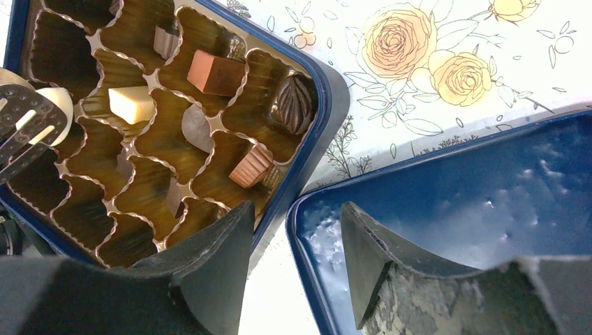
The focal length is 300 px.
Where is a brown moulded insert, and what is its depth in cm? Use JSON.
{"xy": [62, 62], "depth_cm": 18.5}
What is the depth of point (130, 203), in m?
0.190
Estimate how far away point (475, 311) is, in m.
0.042
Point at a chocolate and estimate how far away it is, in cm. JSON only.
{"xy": [216, 72], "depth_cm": 16.0}
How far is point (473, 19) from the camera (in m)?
0.149
